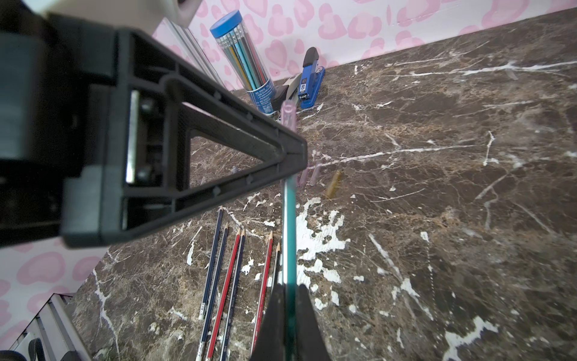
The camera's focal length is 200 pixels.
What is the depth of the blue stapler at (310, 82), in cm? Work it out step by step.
Actual span ≈ 14.9 cm
Edge pixels: (306, 108), (317, 50)
Span in pixels = √((317 - 306)² + (108 - 50)²) = 59 px
Depth = focal length · actual span / span in pixels = 200 · 14.9 / 59 = 50.5 cm
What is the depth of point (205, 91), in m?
0.08
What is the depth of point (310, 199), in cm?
32.2
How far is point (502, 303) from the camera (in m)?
0.17
